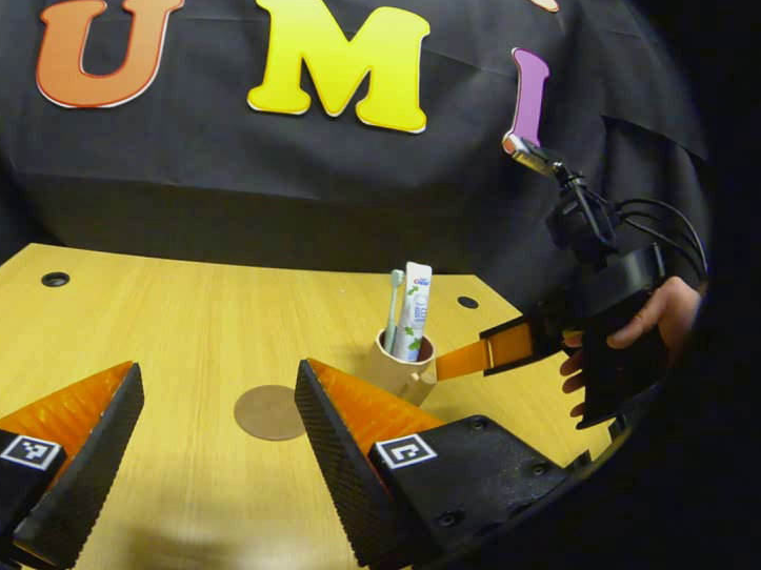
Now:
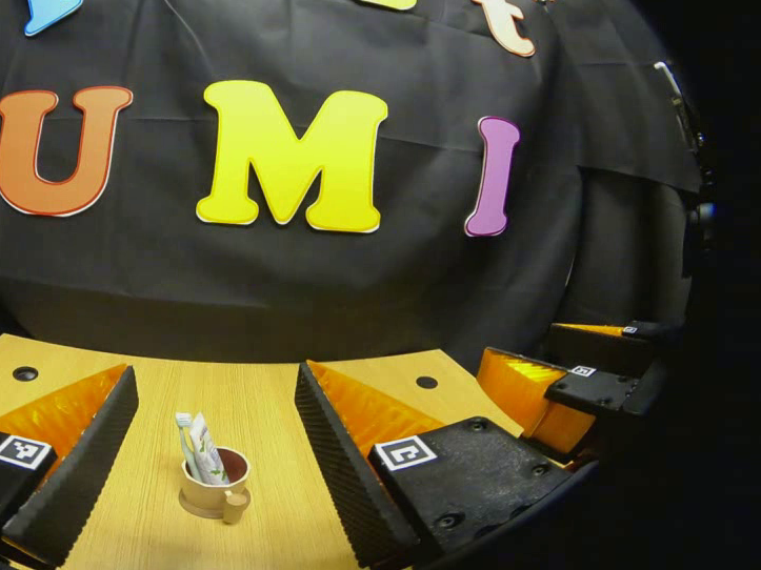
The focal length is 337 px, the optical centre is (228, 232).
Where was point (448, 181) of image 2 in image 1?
[487, 97]
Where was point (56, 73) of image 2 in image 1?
out of view
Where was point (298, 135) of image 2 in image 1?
[347, 37]
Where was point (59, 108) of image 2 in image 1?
[107, 12]
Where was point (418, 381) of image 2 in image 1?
[459, 300]
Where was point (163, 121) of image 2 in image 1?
[215, 20]
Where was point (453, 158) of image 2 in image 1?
[490, 78]
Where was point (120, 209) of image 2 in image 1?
[168, 99]
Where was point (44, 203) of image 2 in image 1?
[88, 95]
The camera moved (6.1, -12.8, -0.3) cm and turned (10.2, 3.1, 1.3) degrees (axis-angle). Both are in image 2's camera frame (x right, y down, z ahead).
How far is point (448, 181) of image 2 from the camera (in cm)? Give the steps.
Same point in image 1: (487, 97)
Lens distortion: too large to triangulate
Depth ≈ 65.1 cm
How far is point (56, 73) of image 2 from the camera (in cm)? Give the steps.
Same point in image 1: out of view, so can't triangulate
Depth ≈ 59.9 cm
